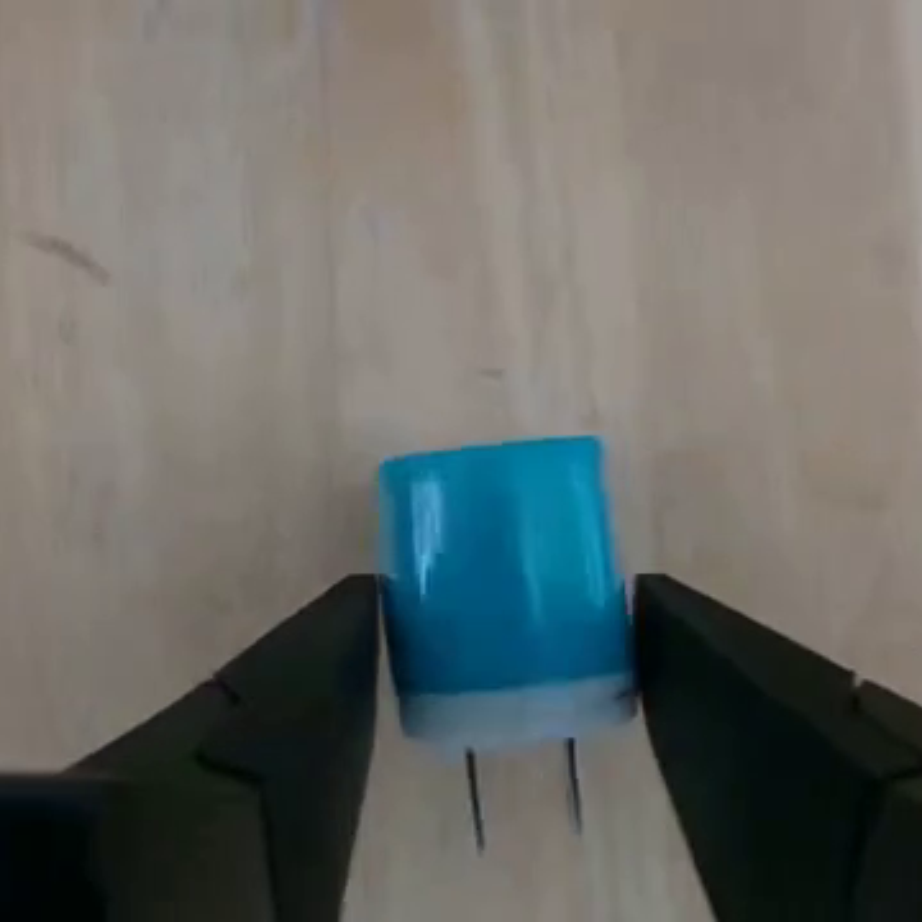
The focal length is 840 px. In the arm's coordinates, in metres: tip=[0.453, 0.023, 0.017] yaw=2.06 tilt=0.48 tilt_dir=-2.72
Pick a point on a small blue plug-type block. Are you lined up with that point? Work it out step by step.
Small blue plug-type block: pixel (493, 587)
Where the gripper would land: (508, 606)
Error right in the image ≈ -0.004 m
Error up in the image ≈ 0.002 m
Image right, in the arm's axes = (cos(yaw), sin(yaw)) = (cos(2.06), sin(2.06)) = (-0.470, 0.883)
Image up, in the arm's axes = (-sin(yaw), cos(yaw)) = (-0.883, -0.470)
Move = error right · image right + error up · image up = -0.004 · (-0.470, 0.883) + 0.002 · (-0.883, -0.470) = (0.000, -0.004) m
New position = tip + move = (0.453, 0.023) + (0.000, -0.004) = (0.453, 0.019) m
Distance to move = √(0.000² + (-0.004)²) = 0.004 m
Lined up (within 0.02 m)? 0.004 < 0.02, so yes
